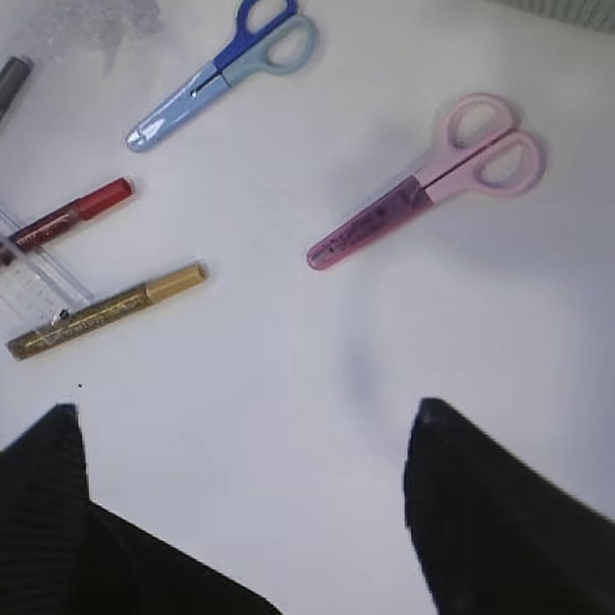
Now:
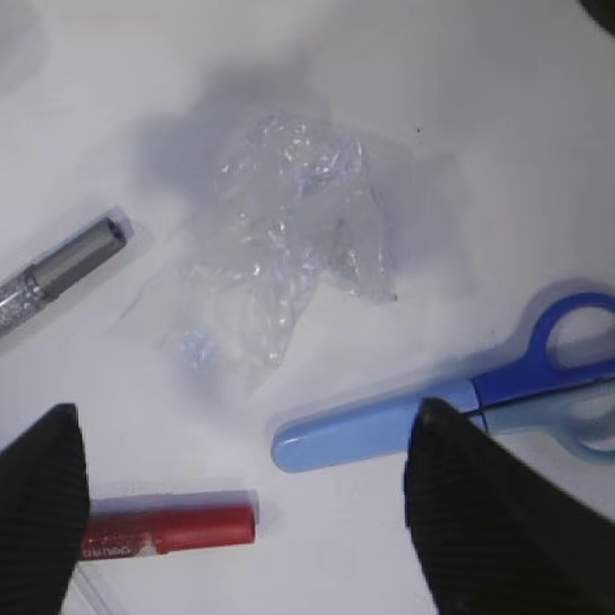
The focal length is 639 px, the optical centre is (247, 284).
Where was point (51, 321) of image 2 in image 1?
[7, 127]
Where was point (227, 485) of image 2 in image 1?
[113, 177]
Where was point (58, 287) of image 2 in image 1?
[1, 99]
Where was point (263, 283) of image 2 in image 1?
[102, 61]
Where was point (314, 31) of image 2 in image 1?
out of view
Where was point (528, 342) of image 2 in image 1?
[236, 28]
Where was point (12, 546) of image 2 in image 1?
on the gripper
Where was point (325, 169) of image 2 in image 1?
out of view
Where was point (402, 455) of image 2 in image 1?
[196, 121]
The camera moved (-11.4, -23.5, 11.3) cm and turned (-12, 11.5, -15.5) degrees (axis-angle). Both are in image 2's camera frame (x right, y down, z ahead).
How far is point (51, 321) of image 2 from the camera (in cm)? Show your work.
In image 1: (7, 127)
Lens distortion: small
With the camera's turn undone = (7, 127) rotated by (12, -11.5, 15.5) degrees = (-101, -142)
Shift in y = -142 - 321 = -463 px
Pixels from centre = -142 - 284 = -426 px
Depth = (focal length · move down - pixels from centre · move ahead) / shift = (639 · (-23.5) - (-426) · 11.3) / (-463) = (-15016.5 - (-4813.8)) / (-463) = -10202.7 / (-463) = 22.0 cm
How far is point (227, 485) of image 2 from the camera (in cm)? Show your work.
In image 1: (113, 177)
Lens distortion: small
With the camera's turn undone = (113, 177) rotated by (12, -11.5, 15.5) degrees = (17, -34)
Shift in y = -34 - 485 = -519 px
Pixels from centre = -34 - 284 = -318 px
Depth = (focal length · move down - pixels from centre · move ahead) / shift = (639 · (-23.5) - (-318) · 11.3) / (-519) = (-15016.5 - (-3593.4)) / (-519) = -11423.1 / (-519) = 22.0 cm
